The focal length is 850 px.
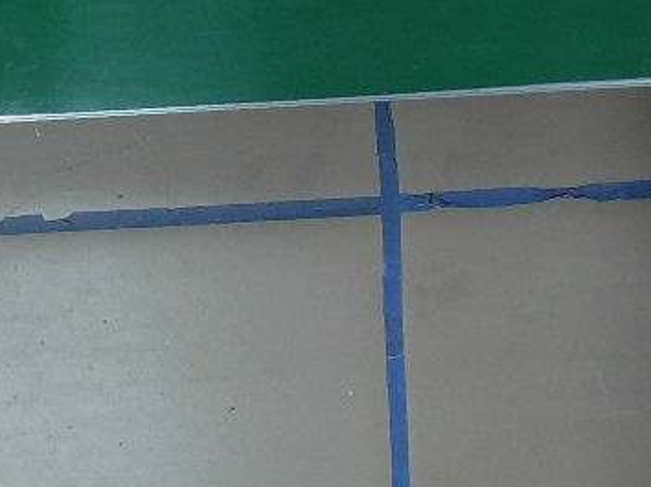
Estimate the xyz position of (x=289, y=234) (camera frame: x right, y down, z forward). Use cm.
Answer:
(-2.0, -0.5, 46.9)

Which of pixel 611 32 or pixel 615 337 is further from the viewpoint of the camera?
pixel 615 337

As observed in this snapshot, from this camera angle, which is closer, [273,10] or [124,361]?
[273,10]

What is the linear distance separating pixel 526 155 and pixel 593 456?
0.174 meters

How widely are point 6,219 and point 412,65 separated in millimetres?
239

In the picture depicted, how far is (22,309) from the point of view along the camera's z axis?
1.559ft

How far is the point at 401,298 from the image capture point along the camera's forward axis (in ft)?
1.540

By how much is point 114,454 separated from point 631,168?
12.93 inches

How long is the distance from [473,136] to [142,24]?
181 millimetres

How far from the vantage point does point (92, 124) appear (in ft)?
1.534

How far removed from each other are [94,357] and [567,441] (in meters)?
0.271

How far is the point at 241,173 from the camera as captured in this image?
0.467m

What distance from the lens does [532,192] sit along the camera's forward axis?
464mm

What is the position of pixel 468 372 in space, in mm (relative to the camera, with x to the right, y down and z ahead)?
(80, 72, 471)

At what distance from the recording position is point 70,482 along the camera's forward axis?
481 millimetres

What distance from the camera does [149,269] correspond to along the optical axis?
0.472 m

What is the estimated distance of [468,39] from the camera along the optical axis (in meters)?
0.389

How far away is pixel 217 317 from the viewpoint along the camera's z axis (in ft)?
1.551

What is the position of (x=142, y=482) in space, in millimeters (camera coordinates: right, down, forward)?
(-105, 137, 480)

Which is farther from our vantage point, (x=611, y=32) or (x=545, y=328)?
(x=545, y=328)

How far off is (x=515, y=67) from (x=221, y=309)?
202 millimetres
